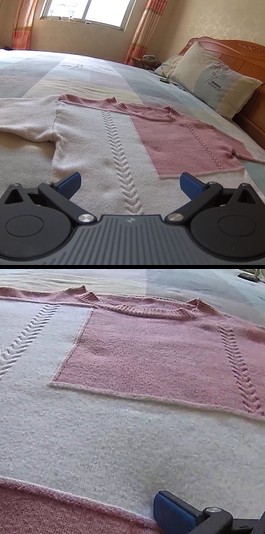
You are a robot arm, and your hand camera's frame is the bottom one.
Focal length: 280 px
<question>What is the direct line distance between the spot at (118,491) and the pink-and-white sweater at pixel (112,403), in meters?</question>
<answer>approximately 0.078 m</answer>
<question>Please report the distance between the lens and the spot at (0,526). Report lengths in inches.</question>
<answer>approximately 4.7 in</answer>
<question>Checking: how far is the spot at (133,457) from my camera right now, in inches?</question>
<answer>approximately 6.8 in</answer>
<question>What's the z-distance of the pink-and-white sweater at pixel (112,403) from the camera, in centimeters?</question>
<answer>approximately 21.2 cm</answer>
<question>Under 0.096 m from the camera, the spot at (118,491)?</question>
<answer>nope</answer>
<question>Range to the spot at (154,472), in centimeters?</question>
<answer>approximately 16.7 cm</answer>
